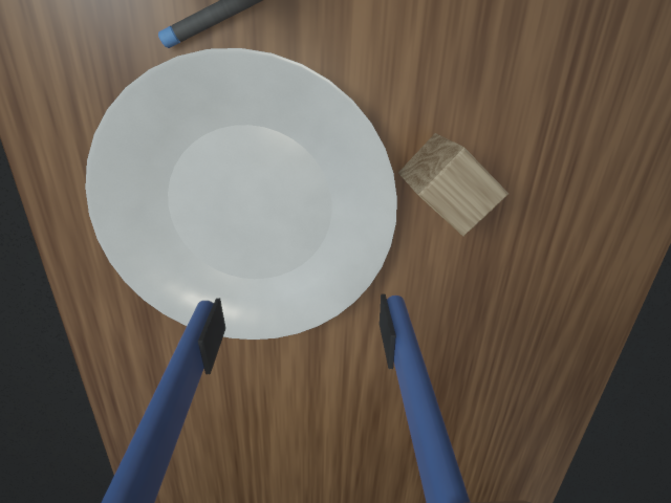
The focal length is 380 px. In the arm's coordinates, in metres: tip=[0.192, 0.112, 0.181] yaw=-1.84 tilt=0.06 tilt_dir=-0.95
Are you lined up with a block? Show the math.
Block: at (453, 182)
Where the gripper would land: (304, 199)
Error right in the picture ~ 0.090 m
Error up in the picture ~ 0.024 m
Picture right, in the arm's axes = (cos(yaw), sin(yaw)) = (cos(-1.84), sin(-1.84)) = (-0.266, -0.964)
Picture up, in the arm's axes = (-sin(yaw), cos(yaw)) = (0.964, -0.266)
Move = error right * picture right + error up * picture up = 0.090 * (-0.266, -0.964) + 0.024 * (0.964, -0.266) = (-0.001, -0.093) m
Goal = tip + move = (0.192, 0.112) + (-0.001, -0.093) = (0.191, 0.019) m
Distance to move = sqrt((-0.001)**2 + (-0.093)**2) = 0.093 m
Lined up (within 0.02 m)? 0.093 >= 0.02, so no
